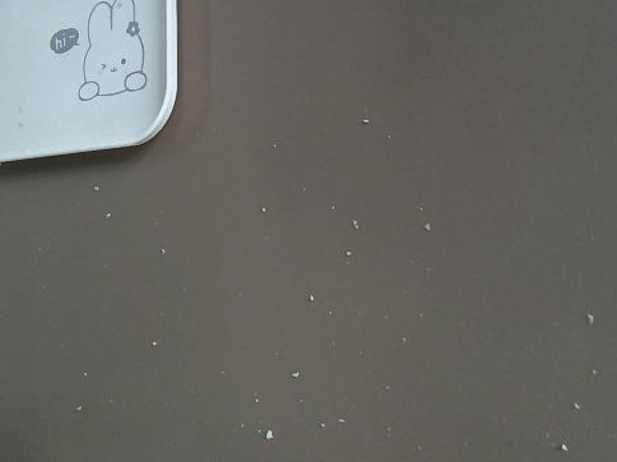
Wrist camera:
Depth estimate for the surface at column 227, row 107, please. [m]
About 0.341 m
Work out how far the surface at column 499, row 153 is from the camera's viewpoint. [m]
About 0.270 m
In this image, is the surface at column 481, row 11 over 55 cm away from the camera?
No
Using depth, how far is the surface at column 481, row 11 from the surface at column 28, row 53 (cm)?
About 31.2 cm
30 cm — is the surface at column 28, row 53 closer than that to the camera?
No
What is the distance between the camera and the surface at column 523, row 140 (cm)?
About 26.5 cm
